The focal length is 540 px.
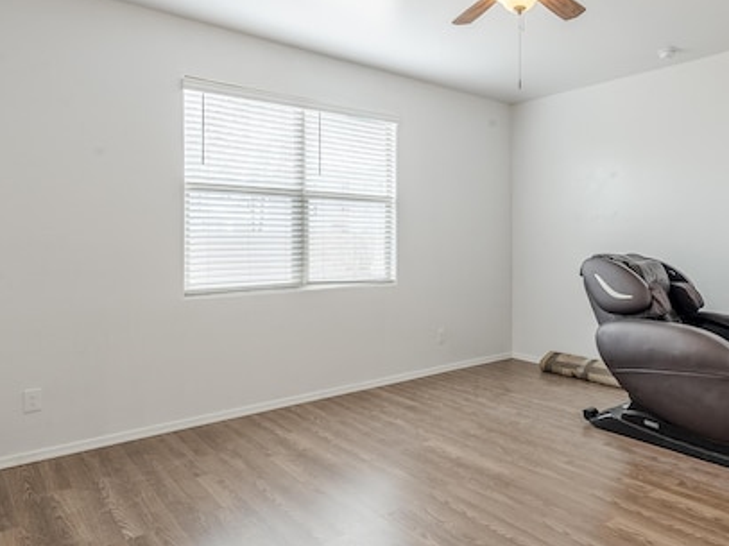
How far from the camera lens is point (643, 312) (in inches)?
126

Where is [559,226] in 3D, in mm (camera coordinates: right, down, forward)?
(1903, -456, 5057)

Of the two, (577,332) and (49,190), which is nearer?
(49,190)

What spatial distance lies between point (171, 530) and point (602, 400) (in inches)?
122

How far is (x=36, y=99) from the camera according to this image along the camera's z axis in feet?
10.2

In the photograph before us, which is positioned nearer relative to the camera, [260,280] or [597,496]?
[597,496]

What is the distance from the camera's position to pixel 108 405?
3.40m

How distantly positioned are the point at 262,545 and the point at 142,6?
311 centimetres

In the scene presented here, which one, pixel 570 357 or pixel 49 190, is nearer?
pixel 49 190

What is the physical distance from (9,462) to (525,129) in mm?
4842

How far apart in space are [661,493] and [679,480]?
206mm

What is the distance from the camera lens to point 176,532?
2.36m

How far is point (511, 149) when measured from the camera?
5.46m

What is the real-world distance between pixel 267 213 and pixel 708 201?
3.39 m

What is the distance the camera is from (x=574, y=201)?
16.1 feet

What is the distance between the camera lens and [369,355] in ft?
14.8

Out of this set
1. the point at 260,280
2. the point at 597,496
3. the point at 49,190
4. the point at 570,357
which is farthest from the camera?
the point at 570,357

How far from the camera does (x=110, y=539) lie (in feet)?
7.67

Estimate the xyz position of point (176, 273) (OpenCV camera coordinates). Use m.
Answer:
(-1.19, -0.01, 3.59)

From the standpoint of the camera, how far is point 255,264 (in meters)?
3.94

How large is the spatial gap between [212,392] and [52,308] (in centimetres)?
110

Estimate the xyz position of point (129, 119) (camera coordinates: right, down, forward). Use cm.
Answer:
(-141, -95, 339)

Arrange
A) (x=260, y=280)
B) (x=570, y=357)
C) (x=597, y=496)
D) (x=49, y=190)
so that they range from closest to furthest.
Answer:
(x=597, y=496) < (x=49, y=190) < (x=260, y=280) < (x=570, y=357)
